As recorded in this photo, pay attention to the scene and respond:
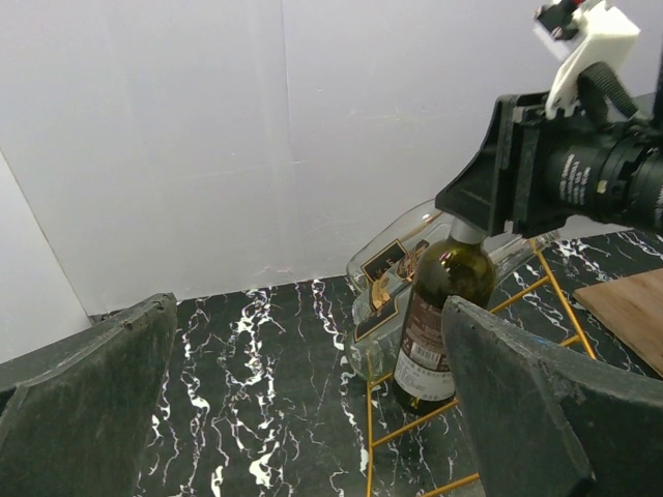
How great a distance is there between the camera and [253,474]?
527mm

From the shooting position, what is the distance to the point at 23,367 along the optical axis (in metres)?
0.083

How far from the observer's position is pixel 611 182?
266 mm

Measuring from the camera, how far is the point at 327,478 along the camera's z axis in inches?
20.40

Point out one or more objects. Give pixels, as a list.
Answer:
- wine bottle [432,331]

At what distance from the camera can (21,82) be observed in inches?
22.60

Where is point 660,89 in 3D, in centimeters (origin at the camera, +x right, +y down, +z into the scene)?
(16.6, -8.0, 23.0)

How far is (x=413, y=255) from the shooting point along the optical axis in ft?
2.061

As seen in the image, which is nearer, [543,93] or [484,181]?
[543,93]

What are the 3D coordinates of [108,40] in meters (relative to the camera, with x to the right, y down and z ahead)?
(-0.291, -0.270, 0.569)

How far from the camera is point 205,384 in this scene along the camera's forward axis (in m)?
0.640

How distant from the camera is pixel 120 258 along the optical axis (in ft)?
2.432

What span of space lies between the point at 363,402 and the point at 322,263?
0.937ft

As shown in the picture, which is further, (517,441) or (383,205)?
(383,205)

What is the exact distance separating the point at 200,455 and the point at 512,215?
0.467 m

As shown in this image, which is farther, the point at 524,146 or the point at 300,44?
the point at 300,44

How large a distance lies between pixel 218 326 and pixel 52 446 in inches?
26.76

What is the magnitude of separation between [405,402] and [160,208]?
47.5 centimetres
